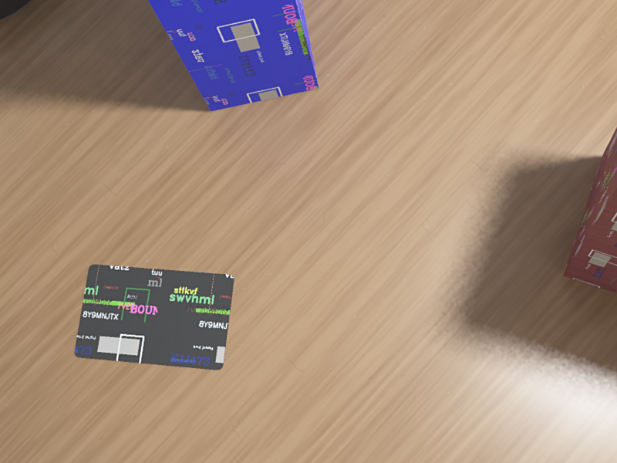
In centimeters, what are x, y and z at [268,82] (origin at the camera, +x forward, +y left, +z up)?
(52.9, 2.3, 8.5)

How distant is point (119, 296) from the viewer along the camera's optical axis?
527 millimetres

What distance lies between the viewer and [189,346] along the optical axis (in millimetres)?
514

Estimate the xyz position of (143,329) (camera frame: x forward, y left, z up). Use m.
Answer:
(0.520, 0.092, -0.055)

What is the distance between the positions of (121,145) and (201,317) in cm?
11.8

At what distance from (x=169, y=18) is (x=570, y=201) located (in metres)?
0.237

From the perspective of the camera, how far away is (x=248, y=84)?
0.527 m

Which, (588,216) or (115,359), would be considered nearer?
(588,216)

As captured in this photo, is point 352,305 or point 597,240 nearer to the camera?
point 597,240

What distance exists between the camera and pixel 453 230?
20.26 inches

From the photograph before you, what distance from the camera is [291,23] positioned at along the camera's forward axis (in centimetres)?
47.1

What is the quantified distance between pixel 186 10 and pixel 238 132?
11.6cm

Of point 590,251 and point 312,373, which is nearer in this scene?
point 590,251

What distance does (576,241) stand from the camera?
1.589 feet

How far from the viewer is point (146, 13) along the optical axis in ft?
1.892

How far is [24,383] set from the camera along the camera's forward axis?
52.1cm

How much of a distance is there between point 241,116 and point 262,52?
0.210 feet

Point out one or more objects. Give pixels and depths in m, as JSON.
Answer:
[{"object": "card", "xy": [155, 316], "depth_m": 0.521}]
